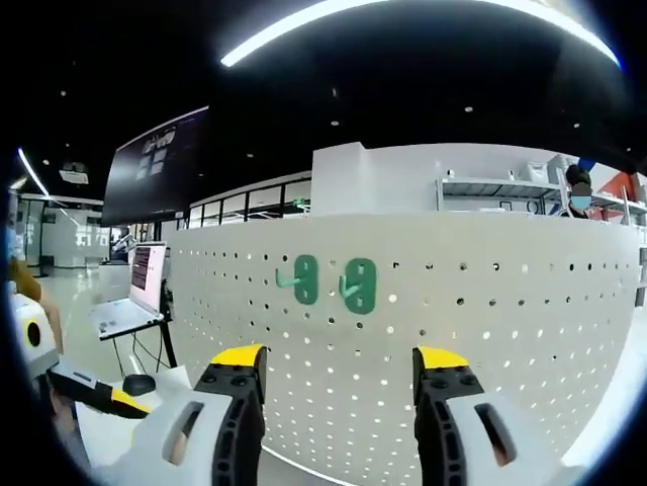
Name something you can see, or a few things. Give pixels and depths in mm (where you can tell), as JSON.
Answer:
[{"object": "mounted hooks", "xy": [365, 287], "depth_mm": 166}, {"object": "laptop", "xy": [125, 304]}, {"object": "dark wall screen", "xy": [157, 167]}]

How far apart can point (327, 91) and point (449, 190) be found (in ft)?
5.764

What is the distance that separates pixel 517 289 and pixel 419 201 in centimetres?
253.2

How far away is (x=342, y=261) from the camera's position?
0.175 metres

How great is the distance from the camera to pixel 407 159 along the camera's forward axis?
8.169 feet

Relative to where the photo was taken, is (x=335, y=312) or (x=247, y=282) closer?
(x=335, y=312)

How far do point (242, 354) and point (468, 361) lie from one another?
0.158 meters

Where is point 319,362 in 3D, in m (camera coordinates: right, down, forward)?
(-0.015, 0.109, 0.183)

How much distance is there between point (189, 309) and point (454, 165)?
2823 millimetres

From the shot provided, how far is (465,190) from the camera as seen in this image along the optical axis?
195.9cm

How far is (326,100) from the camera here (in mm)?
2101

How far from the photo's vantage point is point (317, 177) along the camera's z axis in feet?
9.326

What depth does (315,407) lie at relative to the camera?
0.185 meters

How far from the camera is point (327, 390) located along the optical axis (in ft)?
0.588

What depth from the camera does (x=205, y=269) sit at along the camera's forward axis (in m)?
0.269

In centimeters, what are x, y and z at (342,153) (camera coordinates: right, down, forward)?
(8.9, -130.5, 274.4)

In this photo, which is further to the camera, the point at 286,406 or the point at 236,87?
the point at 236,87

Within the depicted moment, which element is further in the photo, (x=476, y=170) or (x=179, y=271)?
(x=476, y=170)
